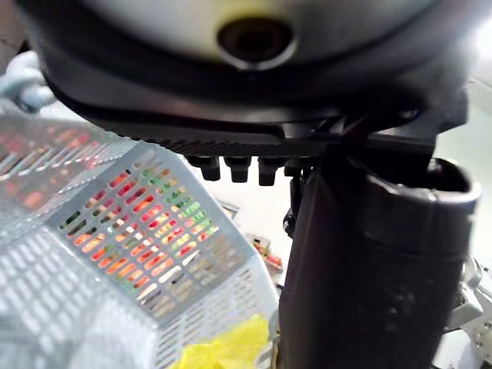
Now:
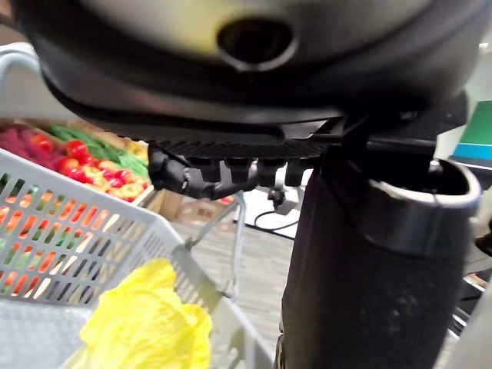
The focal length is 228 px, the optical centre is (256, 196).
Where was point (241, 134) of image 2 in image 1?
on the gripper
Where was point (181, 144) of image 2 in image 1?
on the gripper
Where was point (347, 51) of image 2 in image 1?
on the gripper
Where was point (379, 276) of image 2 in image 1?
on the gripper
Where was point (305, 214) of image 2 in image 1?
on the gripper
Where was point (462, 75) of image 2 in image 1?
on the gripper
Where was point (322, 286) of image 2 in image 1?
on the gripper
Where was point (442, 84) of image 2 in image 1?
on the gripper
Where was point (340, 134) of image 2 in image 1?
on the gripper
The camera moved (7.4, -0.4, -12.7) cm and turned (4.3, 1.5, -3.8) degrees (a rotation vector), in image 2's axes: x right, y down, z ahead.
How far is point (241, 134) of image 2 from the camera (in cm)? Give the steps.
Match in image 1: it moves with the camera, so can't triangulate
Depth by eye: about 6.3 cm
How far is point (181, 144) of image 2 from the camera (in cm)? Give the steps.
Match in image 1: it moves with the camera, so can't triangulate
Depth by eye: about 7.3 cm
